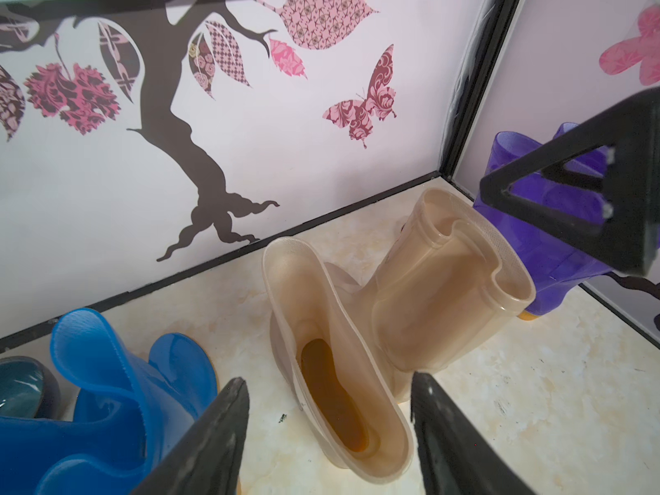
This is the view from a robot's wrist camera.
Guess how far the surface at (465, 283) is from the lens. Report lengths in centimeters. Around 24.6 cm
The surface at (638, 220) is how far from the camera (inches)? Around 4.5 in
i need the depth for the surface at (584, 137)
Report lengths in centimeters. Around 12.4 cm
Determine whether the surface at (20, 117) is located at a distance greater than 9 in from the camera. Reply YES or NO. YES
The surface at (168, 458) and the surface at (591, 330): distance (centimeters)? Around 64.2 cm
